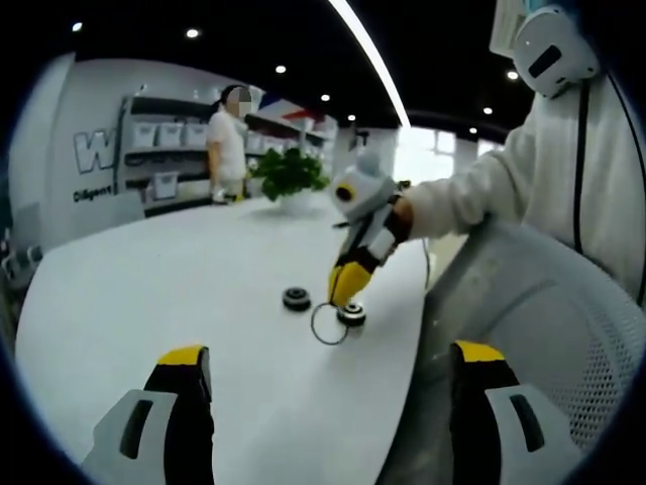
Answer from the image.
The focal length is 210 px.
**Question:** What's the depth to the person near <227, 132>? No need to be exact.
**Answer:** 1176 millimeters

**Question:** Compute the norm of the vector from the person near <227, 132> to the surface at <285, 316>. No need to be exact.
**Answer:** 1380 millimeters

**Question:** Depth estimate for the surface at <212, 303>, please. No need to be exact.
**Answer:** 294 millimeters

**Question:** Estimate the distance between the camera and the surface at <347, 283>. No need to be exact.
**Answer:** 218 millimeters

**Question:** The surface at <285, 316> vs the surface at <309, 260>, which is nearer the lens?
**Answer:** the surface at <285, 316>

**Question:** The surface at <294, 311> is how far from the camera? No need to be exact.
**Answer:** 305 millimeters

